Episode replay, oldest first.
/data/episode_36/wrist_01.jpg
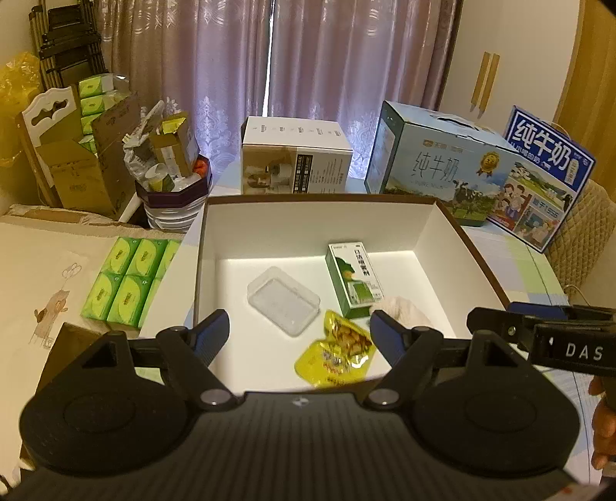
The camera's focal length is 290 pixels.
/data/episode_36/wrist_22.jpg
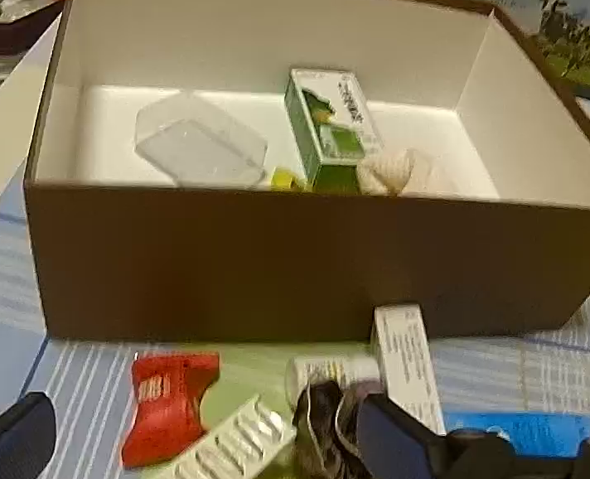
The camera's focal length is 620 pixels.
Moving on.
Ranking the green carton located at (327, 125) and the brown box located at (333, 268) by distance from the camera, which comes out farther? the green carton
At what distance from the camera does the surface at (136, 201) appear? around 10.0 inches
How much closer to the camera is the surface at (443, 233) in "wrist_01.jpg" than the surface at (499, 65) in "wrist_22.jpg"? 3.4 inches
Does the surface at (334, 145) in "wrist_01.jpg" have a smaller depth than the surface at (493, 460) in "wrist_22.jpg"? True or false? false
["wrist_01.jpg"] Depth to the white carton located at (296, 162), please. around 18.0 inches
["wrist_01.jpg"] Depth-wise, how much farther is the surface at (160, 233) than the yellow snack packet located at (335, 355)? around 19.5 inches
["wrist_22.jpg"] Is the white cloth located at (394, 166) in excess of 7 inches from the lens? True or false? true
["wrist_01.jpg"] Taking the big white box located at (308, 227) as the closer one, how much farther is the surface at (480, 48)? around 12.7 inches
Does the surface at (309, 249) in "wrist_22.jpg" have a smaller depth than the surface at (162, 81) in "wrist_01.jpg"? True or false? true
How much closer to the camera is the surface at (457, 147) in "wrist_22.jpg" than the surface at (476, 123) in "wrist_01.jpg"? 12.1 inches
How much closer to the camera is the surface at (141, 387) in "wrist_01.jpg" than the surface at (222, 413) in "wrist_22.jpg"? 10.3 inches
